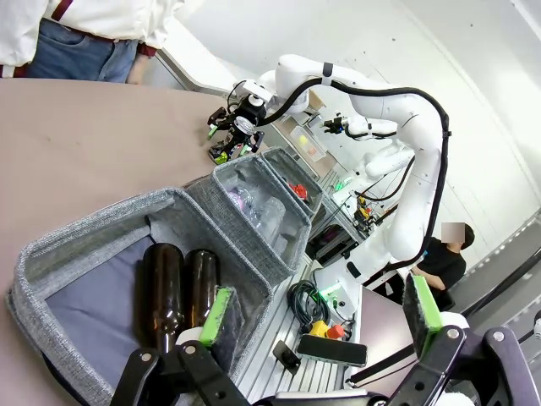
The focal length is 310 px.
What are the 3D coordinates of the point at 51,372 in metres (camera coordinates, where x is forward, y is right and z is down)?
(0.194, -0.195, 0.147)

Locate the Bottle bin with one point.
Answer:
(94,245)

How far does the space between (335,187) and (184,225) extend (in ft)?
5.768

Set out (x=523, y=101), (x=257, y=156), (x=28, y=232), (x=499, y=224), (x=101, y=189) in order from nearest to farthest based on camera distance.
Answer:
(x=28, y=232) → (x=101, y=189) → (x=257, y=156) → (x=523, y=101) → (x=499, y=224)

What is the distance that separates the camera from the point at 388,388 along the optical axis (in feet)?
2.539

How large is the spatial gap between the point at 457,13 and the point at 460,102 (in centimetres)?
84.5

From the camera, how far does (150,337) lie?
315 millimetres

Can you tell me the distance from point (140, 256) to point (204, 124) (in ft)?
1.873

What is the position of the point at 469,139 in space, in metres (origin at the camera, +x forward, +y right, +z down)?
(2.279, 1.770, -0.608)

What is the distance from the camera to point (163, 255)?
1.241 feet

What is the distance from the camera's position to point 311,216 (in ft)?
2.608

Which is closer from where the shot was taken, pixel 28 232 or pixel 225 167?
pixel 28 232

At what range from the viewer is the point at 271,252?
1.522ft

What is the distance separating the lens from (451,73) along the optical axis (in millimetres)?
2164

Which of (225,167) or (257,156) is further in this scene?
(257,156)

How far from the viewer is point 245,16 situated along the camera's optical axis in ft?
6.739

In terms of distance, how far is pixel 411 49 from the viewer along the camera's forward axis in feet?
7.304

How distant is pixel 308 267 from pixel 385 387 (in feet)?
1.645
